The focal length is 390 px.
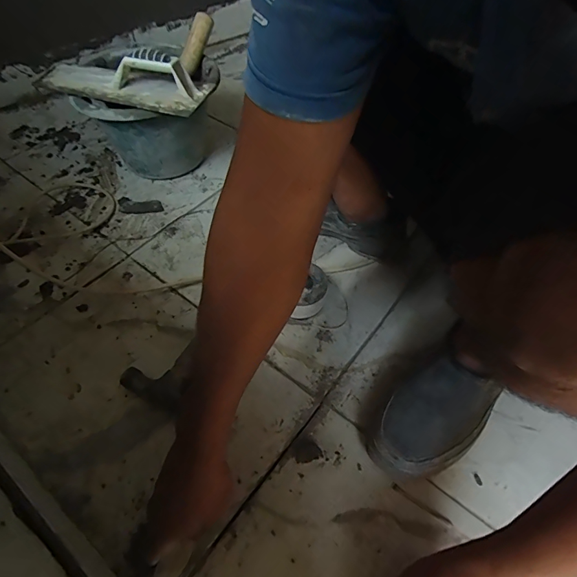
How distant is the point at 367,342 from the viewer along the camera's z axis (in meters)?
0.580

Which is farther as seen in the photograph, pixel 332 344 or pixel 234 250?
pixel 332 344

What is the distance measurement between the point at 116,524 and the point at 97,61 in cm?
77.0

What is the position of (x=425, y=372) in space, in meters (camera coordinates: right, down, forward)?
(0.168, 0.102, 0.478)

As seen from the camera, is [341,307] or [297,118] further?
[341,307]

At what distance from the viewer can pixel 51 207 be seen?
734mm

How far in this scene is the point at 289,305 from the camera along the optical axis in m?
0.342

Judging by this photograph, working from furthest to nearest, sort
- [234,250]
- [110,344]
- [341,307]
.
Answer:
1. [341,307]
2. [110,344]
3. [234,250]

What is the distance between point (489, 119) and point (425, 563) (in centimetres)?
37.3

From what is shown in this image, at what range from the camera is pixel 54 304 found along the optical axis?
601mm

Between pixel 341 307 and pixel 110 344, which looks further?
pixel 341 307

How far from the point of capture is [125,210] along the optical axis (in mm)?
719

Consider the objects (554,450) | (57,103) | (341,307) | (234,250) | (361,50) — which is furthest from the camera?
(57,103)

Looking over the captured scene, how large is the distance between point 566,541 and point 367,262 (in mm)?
446

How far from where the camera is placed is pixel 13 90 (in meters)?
0.922

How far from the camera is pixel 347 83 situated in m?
0.248

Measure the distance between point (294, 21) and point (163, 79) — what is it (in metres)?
0.543

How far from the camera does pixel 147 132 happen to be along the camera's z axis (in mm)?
676

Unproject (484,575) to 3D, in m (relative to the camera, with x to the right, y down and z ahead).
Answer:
(0.160, 0.234, 0.320)

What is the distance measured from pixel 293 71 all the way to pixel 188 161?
0.591m

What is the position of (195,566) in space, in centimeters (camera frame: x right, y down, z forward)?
(-9.8, 29.2, 40.9)

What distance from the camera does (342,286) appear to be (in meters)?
0.636

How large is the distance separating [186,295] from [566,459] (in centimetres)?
54.7
